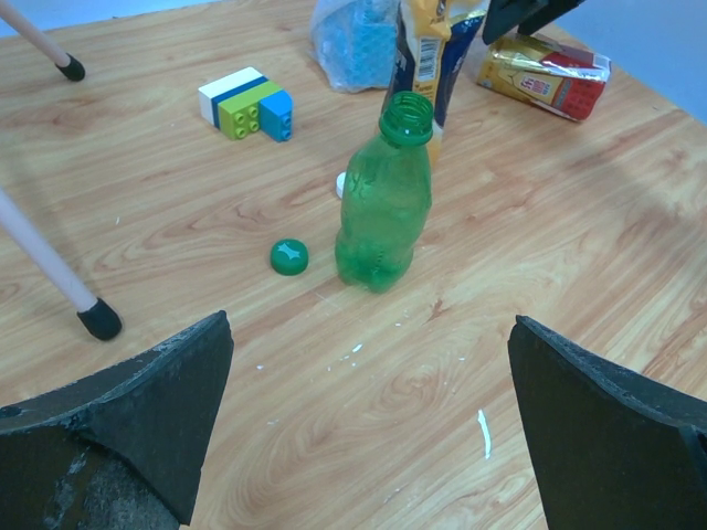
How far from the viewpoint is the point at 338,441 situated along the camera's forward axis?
0.309 meters

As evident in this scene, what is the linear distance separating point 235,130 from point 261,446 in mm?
292

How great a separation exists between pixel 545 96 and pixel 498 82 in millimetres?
56

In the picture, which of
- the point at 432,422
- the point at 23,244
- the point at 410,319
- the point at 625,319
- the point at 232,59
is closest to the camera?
the point at 23,244

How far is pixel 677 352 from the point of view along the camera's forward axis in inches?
15.06

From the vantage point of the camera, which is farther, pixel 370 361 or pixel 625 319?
pixel 625 319

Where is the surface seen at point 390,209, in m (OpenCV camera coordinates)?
(0.024, -0.035, 0.299)

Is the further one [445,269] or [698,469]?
[445,269]

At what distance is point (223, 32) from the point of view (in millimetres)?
574

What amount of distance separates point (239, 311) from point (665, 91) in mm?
715

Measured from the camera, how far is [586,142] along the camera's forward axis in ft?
1.772

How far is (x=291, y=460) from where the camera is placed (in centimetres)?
29.8

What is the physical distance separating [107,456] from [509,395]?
1.020ft

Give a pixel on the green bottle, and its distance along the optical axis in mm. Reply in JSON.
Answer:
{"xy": [384, 199], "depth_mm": 295}

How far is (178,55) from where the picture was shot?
0.535m

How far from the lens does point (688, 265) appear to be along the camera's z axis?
0.445 m

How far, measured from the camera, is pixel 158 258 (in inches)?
14.75

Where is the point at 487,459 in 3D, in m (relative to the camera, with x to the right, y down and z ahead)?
(0.090, 0.130, 0.312)
